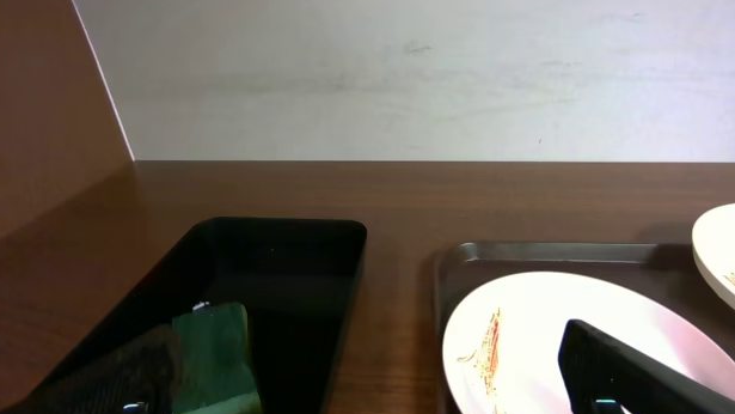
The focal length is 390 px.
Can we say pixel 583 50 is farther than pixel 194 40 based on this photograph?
No

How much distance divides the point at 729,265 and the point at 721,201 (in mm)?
163

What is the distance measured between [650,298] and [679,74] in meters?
0.356

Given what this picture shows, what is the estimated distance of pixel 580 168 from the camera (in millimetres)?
564

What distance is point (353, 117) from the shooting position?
61.4 cm

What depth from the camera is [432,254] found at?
0.410 metres

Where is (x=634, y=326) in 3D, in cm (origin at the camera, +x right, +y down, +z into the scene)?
(21.0, 9.4, 29.9)

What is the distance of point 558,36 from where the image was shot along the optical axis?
1.679 ft

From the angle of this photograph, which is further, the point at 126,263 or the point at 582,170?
the point at 582,170

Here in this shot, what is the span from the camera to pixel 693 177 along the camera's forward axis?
517mm

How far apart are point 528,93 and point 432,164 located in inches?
6.79

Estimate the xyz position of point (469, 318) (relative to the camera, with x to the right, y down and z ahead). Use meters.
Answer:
(0.081, 0.089, 0.307)

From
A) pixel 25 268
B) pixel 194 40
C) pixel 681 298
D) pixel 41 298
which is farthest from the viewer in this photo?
pixel 194 40

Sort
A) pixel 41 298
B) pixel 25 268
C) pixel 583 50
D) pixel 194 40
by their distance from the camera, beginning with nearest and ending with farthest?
pixel 41 298, pixel 25 268, pixel 583 50, pixel 194 40

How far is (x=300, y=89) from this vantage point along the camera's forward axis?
60.6 cm

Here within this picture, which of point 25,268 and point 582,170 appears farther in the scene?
point 582,170

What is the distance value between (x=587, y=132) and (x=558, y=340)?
1.252 feet

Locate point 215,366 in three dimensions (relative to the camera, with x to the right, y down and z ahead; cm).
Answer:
(-10.4, 11.0, 26.7)

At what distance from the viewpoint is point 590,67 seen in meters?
0.522

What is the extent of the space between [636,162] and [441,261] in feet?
1.303

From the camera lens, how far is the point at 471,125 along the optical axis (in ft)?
1.931

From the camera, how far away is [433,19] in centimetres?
52.7

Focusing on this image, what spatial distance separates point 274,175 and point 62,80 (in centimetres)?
34.6
